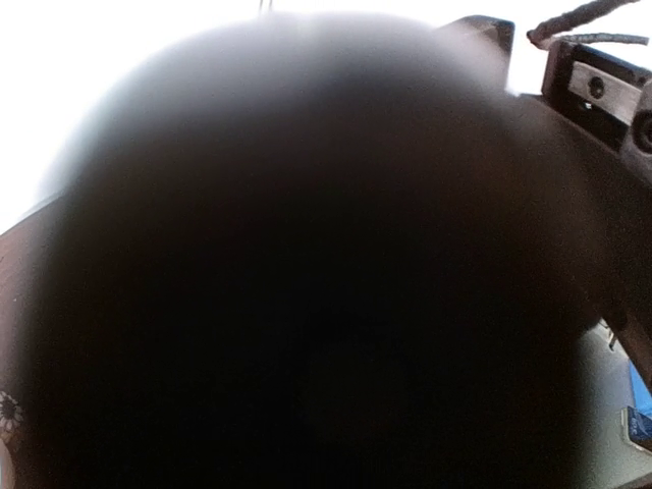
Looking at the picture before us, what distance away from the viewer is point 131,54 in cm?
44.1

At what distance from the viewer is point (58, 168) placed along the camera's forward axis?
0.43 m

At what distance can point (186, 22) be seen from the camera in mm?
493

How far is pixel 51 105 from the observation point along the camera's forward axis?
14.30 inches

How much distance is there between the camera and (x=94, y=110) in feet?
1.44

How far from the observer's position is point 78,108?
0.41 metres

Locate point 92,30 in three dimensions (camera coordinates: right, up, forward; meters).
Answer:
(-0.366, 0.338, 0.349)

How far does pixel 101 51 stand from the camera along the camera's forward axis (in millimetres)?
387

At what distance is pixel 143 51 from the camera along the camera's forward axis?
1.495ft

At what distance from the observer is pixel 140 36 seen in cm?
43.1
